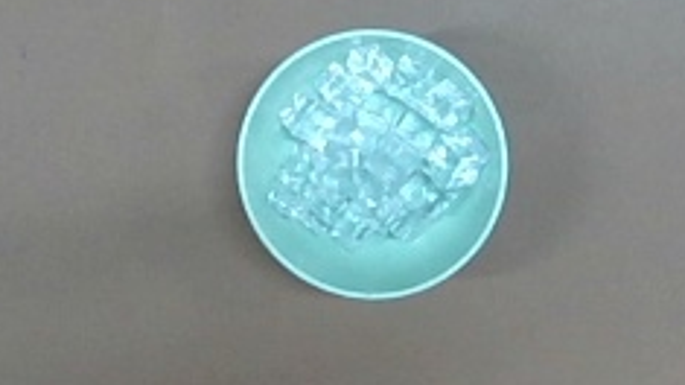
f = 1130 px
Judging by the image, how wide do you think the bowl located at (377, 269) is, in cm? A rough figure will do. In reality, the bowl located at (377, 269) is 14cm wide.
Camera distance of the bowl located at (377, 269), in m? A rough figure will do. Seen from the camera, the bowl located at (377, 269) lies at a depth of 0.60m.
